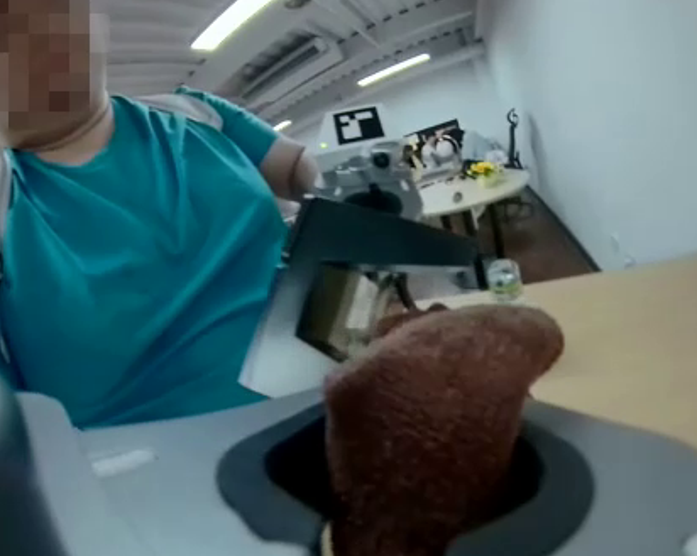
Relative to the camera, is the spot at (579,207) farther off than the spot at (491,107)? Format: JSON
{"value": false}
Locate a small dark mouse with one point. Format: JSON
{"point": null}
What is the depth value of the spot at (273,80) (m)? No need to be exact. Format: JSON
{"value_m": 3.1}
